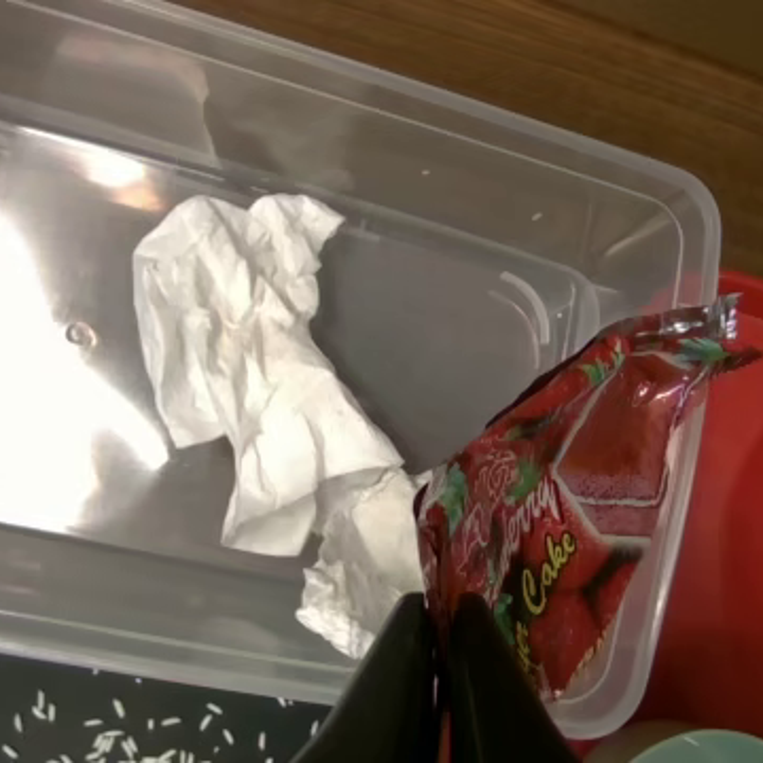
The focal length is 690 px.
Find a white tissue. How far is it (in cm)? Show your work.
Pixel: (251, 391)
Edge pixels: (218, 200), (341, 649)
Apparent size = √((341 − 218)² + (649 − 200)²) = 466 px
Real size ≈ 17.5 cm
Distance from the camera = focal length × real size / apparent size = 690 × 17.5 / 466 = 25.9 cm
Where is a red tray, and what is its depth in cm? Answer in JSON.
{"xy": [732, 681], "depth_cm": 32.3}
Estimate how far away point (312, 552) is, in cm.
28.8
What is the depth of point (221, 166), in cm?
29.3
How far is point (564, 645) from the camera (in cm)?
10.2
